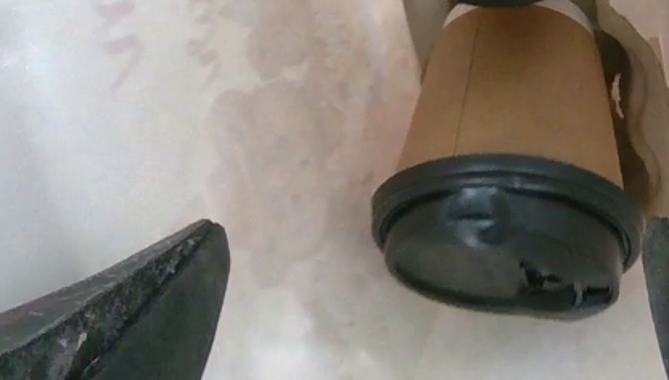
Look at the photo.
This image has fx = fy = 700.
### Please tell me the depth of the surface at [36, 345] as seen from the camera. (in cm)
8.9 cm

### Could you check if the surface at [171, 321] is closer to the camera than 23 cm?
Yes

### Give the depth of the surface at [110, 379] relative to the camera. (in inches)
4.1 in

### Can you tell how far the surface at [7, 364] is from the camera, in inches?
3.3 in

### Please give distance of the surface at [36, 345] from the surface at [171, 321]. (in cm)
3.6 cm

